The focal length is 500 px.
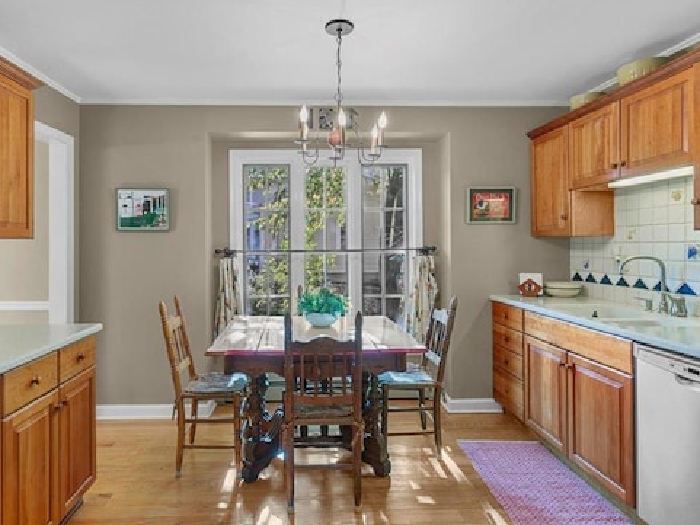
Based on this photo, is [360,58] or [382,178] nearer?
[360,58]

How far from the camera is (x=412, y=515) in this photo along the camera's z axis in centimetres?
253

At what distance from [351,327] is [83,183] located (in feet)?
7.76

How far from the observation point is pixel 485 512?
259 centimetres

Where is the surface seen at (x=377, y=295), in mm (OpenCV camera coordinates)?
(234, 292, 4448)

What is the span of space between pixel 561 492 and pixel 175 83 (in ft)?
11.4

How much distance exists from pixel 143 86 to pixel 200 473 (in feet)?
8.65

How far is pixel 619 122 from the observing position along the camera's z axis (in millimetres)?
3038

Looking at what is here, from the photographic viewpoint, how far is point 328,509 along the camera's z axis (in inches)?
100

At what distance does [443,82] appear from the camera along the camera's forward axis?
349 centimetres

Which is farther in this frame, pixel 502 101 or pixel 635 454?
pixel 502 101

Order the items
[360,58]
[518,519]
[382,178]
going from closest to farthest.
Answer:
[518,519] < [360,58] < [382,178]

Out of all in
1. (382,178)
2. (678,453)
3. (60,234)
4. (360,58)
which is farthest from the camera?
(382,178)

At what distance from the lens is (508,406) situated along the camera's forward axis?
377 cm

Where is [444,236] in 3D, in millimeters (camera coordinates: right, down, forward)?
(778, -223, 4217)

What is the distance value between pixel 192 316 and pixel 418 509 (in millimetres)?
2172

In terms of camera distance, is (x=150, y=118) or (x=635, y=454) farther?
(x=150, y=118)

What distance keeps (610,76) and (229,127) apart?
2739 mm

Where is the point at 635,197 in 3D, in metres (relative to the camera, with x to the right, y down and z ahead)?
(1.88, -0.44, 3.45)

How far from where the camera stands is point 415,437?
3542 millimetres

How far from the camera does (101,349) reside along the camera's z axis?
3740mm

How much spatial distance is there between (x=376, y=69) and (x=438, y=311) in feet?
5.36

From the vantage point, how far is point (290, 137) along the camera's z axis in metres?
4.04
